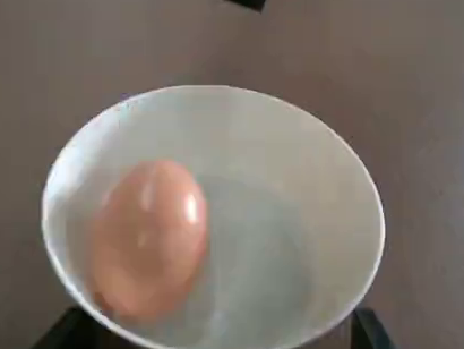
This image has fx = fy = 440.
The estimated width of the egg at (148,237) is 4 cm.
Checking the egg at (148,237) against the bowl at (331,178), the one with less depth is the egg.
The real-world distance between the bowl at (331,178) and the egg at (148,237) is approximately 8 cm.
